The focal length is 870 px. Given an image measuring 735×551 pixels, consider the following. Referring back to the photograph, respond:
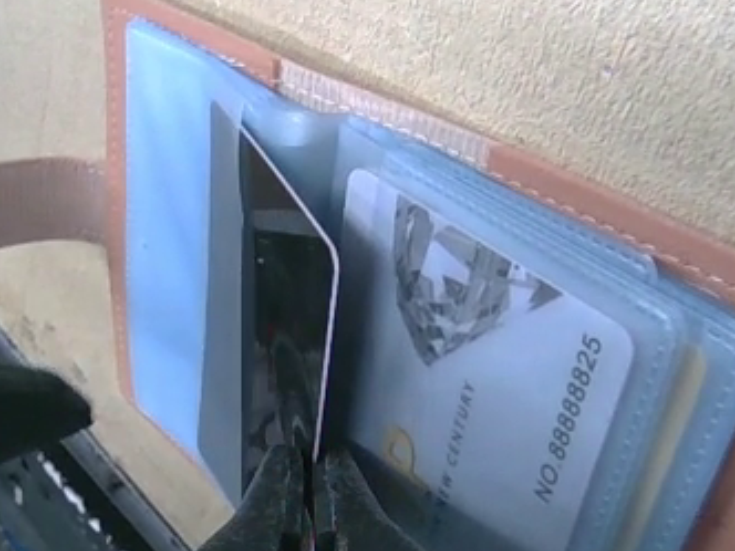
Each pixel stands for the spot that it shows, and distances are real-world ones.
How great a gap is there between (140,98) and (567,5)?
95 millimetres

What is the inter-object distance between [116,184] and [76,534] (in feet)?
0.461

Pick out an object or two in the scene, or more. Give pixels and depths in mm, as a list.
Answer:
- strap [27,193]: 198 mm

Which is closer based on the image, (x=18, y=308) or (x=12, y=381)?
(x=12, y=381)

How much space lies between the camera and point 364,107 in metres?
0.136

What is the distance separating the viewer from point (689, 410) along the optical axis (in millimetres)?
95

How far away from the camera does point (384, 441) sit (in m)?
0.131

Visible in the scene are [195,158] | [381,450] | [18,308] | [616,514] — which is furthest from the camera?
[18,308]

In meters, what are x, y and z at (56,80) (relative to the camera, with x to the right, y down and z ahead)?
(-0.077, -0.048, 0.217)

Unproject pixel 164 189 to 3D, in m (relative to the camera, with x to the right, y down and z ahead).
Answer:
(-0.040, -0.017, 0.172)

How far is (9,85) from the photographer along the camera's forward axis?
0.785 feet

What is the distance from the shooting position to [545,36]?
11.3cm

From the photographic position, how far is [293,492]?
0.116 meters

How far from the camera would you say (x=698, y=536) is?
102 millimetres

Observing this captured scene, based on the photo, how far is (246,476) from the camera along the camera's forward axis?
16.5cm

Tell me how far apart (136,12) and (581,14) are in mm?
104

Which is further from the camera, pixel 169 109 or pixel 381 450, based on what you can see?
pixel 169 109

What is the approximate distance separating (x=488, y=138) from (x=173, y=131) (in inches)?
2.74
